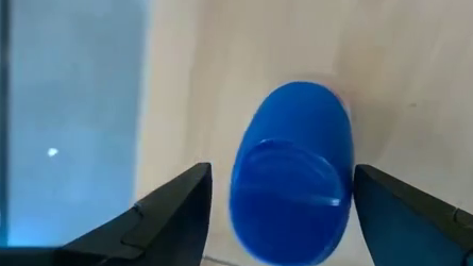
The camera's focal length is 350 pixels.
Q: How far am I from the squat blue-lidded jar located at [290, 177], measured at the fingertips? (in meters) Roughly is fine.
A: about 0.02 meters
